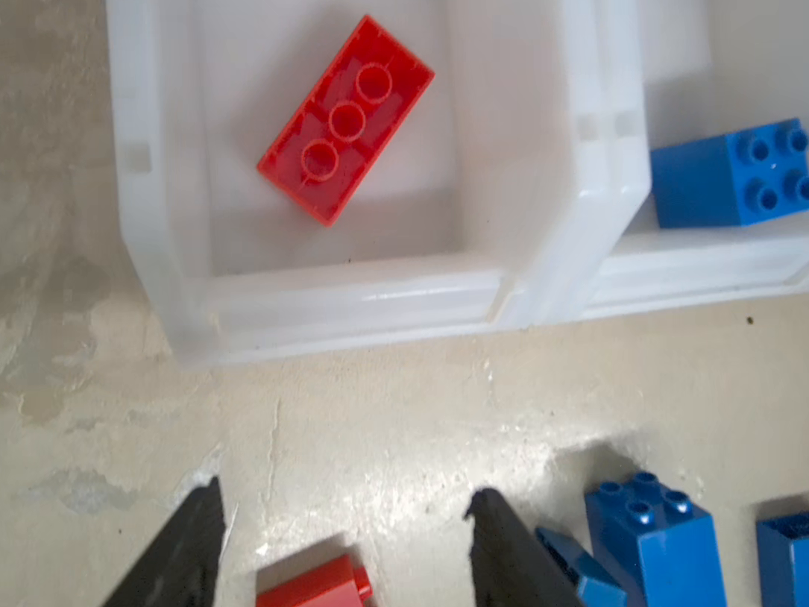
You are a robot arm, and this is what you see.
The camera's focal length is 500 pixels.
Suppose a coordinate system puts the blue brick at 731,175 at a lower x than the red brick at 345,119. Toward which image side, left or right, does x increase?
left
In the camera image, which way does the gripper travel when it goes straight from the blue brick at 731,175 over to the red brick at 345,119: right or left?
left
